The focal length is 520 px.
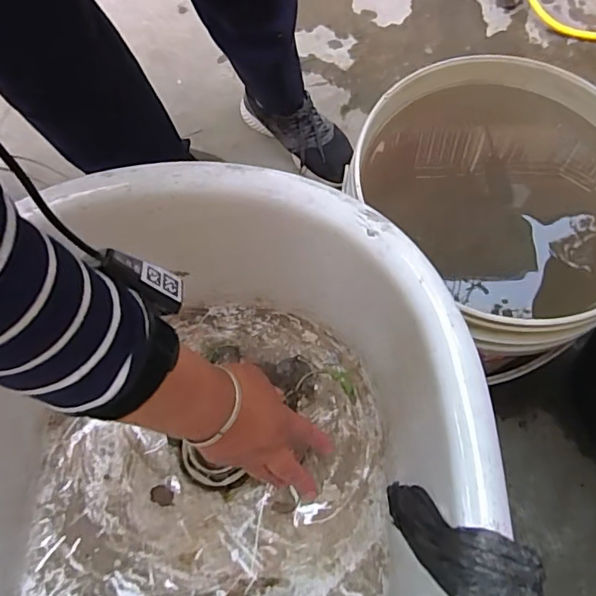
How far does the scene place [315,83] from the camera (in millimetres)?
1011

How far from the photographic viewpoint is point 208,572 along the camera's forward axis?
21.44 inches

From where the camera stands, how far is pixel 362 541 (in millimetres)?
545

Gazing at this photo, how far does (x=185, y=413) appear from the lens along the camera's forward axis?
0.377 meters

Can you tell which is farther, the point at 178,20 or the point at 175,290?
the point at 178,20

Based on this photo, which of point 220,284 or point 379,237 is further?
point 220,284

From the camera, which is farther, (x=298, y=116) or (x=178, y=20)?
(x=178, y=20)

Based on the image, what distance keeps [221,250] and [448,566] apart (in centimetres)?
31.8

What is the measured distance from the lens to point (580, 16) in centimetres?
103.3

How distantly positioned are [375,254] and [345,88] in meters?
0.702

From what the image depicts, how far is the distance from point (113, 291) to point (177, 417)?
4.21 inches

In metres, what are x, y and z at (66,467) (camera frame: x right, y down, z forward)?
(-0.242, 0.175, 0.581)

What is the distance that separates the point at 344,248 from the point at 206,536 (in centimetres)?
33.9

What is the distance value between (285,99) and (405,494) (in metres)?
0.650

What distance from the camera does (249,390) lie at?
0.449 meters

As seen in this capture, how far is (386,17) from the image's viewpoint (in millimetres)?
1067

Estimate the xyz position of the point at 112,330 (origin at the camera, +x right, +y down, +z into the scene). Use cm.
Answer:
(-10.4, 1.7, 30.3)

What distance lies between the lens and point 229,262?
52.3 centimetres

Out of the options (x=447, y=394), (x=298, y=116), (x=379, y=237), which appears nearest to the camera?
(x=447, y=394)

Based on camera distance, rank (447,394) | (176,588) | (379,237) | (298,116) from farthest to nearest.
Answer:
(298,116)
(176,588)
(379,237)
(447,394)

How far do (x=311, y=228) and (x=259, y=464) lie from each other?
0.711ft

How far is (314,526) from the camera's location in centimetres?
55.7

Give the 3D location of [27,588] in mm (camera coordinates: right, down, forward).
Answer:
(-255, 273, 537)
